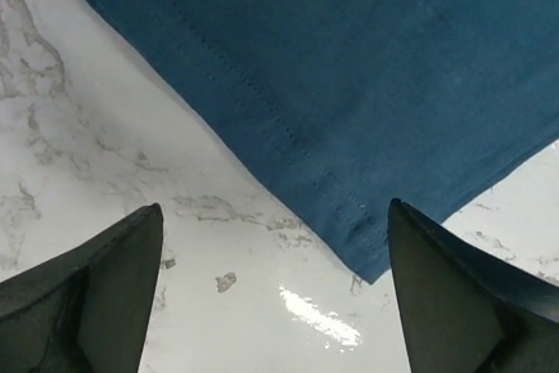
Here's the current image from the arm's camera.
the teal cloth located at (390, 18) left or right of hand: right
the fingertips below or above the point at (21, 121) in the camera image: below
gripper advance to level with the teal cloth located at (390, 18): 4.3 centimetres
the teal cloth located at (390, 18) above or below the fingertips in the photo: above
